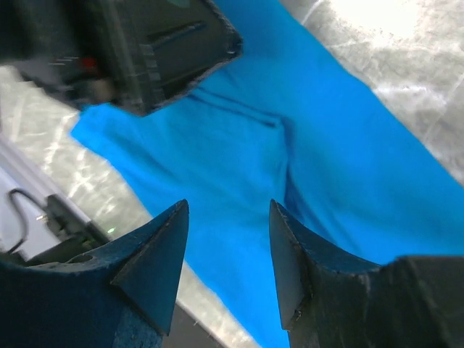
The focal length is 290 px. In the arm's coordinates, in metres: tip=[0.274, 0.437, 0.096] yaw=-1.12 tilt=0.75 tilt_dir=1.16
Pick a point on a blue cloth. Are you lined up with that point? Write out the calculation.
Blue cloth: at (280, 126)
Going straight down, the gripper lands at: (277, 173)
Offset right in the image ~ 0.000 m
Offset up in the image ~ 0.033 m
Image right, in the arm's axes = (cos(yaw), sin(yaw)) = (cos(-1.12), sin(-1.12)) = (0.436, -0.900)
Image up, in the arm's axes = (-sin(yaw), cos(yaw)) = (0.900, 0.436)
Move = offset right * image right + offset up * image up = 0.000 * (0.436, -0.900) + 0.033 * (0.900, 0.436) = (0.030, 0.014) m
New position = tip + move = (0.274, 0.437) + (0.030, 0.014) = (0.304, 0.451) m
Length of the move = sqrt(0.030**2 + 0.014**2) = 0.033 m
Lined up (within 0.02 m)? 0.033 >= 0.02, so no
